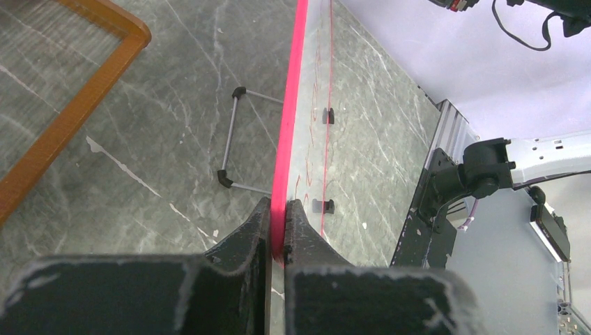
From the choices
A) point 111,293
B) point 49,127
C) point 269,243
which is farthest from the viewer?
point 49,127

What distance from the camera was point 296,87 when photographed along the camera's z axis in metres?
0.148

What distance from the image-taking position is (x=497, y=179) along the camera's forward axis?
492 mm

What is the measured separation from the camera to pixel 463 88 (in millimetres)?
744

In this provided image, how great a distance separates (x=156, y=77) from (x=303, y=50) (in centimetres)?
29.3

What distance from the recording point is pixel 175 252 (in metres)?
0.329

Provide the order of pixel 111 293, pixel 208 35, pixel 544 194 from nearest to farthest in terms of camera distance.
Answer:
pixel 111 293, pixel 208 35, pixel 544 194

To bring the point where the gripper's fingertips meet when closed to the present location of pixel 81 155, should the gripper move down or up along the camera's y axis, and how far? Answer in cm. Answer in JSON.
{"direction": "up", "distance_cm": 3.2}

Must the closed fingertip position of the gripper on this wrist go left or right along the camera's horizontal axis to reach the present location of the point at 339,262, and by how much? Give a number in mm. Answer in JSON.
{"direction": "right", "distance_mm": 17}

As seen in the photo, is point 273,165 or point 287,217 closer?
point 287,217

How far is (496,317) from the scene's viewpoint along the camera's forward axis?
1.926 ft

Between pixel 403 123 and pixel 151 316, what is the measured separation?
2.216 feet

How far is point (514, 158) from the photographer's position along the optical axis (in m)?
0.480

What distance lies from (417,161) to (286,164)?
558 mm

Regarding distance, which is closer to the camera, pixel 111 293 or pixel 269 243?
pixel 111 293

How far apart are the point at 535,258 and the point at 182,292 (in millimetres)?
972

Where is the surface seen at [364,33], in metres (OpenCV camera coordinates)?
(0.161, -0.315, 0.691)

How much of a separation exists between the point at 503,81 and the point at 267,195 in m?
0.636

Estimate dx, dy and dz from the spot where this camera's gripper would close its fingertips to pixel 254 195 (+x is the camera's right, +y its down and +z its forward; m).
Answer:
(-0.047, 0.016, 0.252)

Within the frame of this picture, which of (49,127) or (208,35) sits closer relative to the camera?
(49,127)

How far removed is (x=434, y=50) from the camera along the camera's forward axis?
0.714 m

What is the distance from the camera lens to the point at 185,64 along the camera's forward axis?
0.412 metres

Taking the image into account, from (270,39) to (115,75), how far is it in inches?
10.47

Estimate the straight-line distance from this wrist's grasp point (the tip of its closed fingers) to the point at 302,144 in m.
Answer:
0.039

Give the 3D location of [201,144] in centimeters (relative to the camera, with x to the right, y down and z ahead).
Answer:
(-11.9, -3.2, 38.6)

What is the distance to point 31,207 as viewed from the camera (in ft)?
0.914

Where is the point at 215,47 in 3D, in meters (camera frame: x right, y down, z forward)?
(-0.118, -0.182, 0.448)
